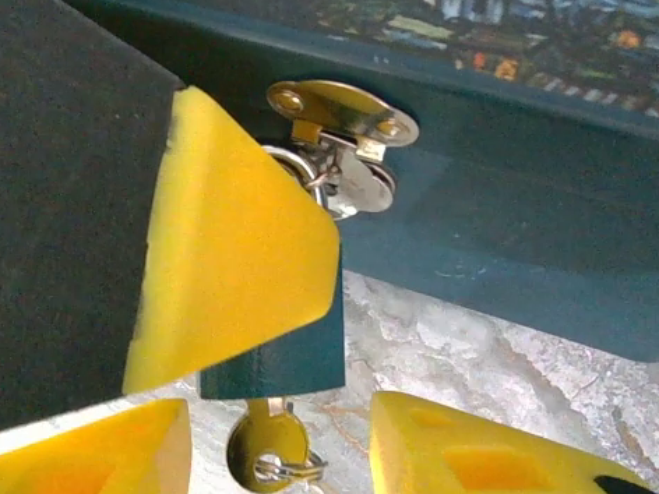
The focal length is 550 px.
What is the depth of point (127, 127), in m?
0.060
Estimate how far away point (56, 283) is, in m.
0.056
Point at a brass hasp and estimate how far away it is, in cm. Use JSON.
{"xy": [342, 116], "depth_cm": 8.9}
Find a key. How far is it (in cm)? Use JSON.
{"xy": [265, 445], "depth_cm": 9.3}
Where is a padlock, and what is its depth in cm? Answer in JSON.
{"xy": [275, 366], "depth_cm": 8.7}
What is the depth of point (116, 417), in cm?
8.3
